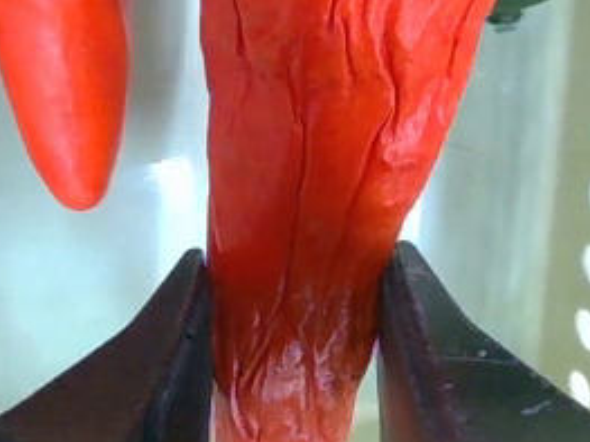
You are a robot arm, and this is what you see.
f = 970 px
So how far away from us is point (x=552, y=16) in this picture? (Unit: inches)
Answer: 7.8 in.
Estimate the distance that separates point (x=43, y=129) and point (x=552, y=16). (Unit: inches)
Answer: 4.2 in.
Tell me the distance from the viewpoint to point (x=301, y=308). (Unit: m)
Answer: 0.125 m.
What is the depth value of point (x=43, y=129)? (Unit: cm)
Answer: 15.8 cm.
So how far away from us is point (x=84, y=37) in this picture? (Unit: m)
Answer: 0.152 m.
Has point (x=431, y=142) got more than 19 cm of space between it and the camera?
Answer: No.
